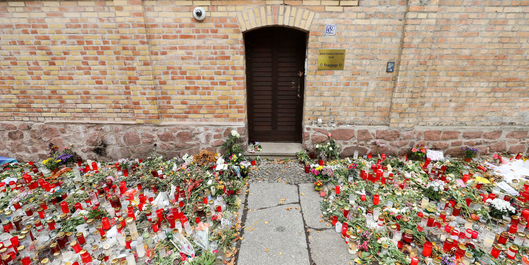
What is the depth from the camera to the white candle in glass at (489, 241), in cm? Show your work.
Edge pixels: (491, 232), (486, 247)
Actual size across the line of sight ≈ 19.1 cm
Size in the image = √((491 − 486)² + (247 − 232)²) = 16 px
Focal length ≈ 230 px
Distance = focal length × actual size ÷ size in the image = 230 × 19.1 ÷ 16 = 274.6 cm
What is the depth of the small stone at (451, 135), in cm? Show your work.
Edge pixels: (442, 134), (459, 134)
Actual size across the line of sight ≈ 33.2 cm
Size in the image = 459 − 442 = 17 px
Distance = focal length × actual size ÷ size in the image = 230 × 33.2 ÷ 17 = 449.2 cm
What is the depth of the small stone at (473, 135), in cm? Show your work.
Edge pixels: (462, 135), (482, 134)
Actual size across the line of sight ≈ 38.5 cm
Size in the image = √((482 − 462)² + (135 − 134)²) = 20 px
Distance = focal length × actual size ÷ size in the image = 230 × 38.5 ÷ 20 = 442.8 cm
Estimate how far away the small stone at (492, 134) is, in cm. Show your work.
Edge pixels: (483, 134), (501, 134)
Actual size across the line of sight ≈ 35.5 cm
Size in the image = 501 − 483 = 18 px
Distance = focal length × actual size ÷ size in the image = 230 × 35.5 ÷ 18 = 453.6 cm
